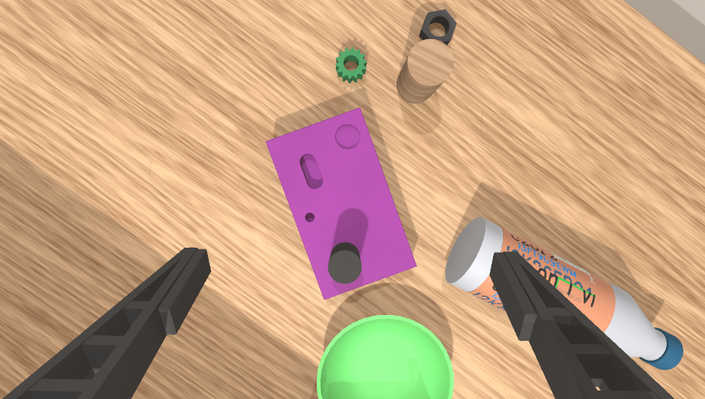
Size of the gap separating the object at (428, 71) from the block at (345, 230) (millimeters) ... 39
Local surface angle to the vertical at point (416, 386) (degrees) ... 61
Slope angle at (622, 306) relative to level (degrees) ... 34
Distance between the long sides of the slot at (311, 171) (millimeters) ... 13
